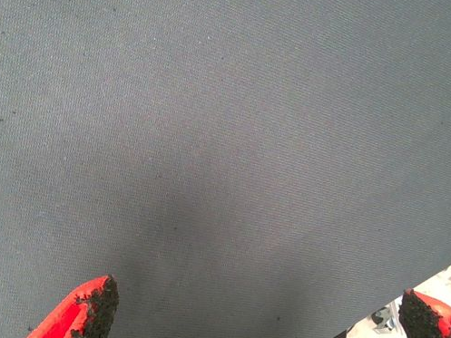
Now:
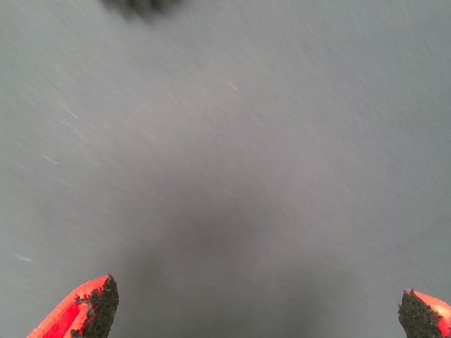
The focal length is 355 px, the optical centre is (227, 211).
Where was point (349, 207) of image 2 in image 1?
[281, 177]
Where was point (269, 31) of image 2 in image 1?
out of view
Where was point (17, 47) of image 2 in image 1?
out of view
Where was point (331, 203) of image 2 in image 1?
[261, 173]
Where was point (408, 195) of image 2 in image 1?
[344, 167]
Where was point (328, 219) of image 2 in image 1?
[257, 190]
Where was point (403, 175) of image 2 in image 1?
[339, 146]
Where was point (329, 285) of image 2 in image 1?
[258, 261]
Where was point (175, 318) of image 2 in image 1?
hidden
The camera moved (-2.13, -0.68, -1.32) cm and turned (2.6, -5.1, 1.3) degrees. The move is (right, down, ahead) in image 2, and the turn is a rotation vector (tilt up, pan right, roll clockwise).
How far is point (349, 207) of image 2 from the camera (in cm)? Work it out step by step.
Match in image 1: (281, 177)
Lens distortion: small
With the camera's turn undone = (281, 177) rotated by (-2.6, 5.1, -1.3) degrees = (313, 191)
Shift in x = 313 − 349 = -36 px
Pixels from centre = 313 − 227 = 86 px
Depth = (focal length × move right − pixels from centre × move ahead) ÷ shift = (355 × (-2.13) − 86 × (-1.32)) ÷ (-36) = (-756.15 − (-113.52)) ÷ (-36) = -642.63 ÷ (-36) = 17.9 cm
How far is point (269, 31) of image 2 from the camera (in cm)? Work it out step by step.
Match in image 1: out of view, so can't triangulate
Estimated depth ≈ 15.6 cm
